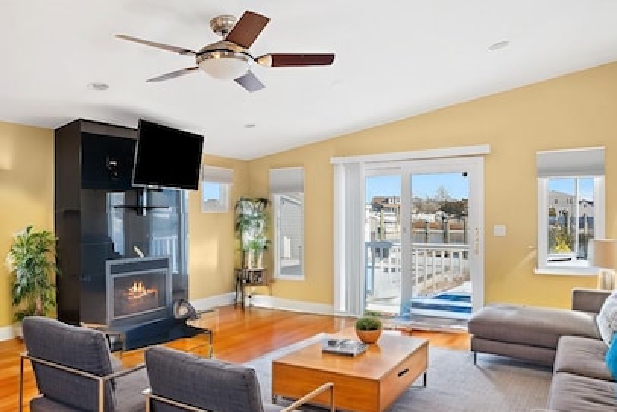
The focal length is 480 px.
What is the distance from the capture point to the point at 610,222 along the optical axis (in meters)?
5.90

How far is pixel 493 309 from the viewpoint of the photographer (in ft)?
16.6

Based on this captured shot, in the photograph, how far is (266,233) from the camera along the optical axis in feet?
25.5

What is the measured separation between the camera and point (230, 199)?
25.5ft

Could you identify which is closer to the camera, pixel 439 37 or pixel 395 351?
pixel 395 351

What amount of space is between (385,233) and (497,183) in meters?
1.58

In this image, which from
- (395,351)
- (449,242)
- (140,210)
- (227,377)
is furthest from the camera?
(449,242)

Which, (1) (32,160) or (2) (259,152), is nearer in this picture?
(1) (32,160)

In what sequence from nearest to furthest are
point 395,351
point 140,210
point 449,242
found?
1. point 395,351
2. point 140,210
3. point 449,242

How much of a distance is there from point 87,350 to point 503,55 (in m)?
4.75

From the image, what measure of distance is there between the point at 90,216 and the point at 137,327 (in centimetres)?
141

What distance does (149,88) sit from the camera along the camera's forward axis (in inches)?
180

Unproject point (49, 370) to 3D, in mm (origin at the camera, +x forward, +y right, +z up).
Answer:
(2338, -1383, -876)

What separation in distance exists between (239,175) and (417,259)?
122 inches

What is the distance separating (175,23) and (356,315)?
495 centimetres

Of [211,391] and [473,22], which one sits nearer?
[211,391]

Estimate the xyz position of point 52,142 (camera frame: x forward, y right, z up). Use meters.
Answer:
(5.38, -3.03, 0.76)

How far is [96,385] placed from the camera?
215cm

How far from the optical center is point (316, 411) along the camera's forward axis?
3337 millimetres

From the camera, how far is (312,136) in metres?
7.19

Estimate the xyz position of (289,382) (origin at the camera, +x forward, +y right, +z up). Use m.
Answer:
(3.28, -0.14, -1.24)

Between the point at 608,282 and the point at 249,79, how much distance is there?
4336mm

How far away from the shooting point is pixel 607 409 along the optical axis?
8.64 ft
